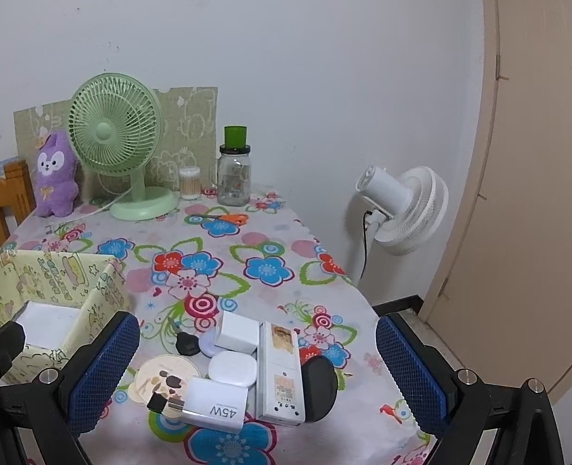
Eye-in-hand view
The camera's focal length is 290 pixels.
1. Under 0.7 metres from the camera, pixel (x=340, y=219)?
no
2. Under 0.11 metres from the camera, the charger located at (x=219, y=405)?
no
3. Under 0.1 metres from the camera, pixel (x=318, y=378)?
no
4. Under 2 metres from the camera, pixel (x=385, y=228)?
yes
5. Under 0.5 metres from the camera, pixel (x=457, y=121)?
no
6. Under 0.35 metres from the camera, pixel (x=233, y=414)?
yes
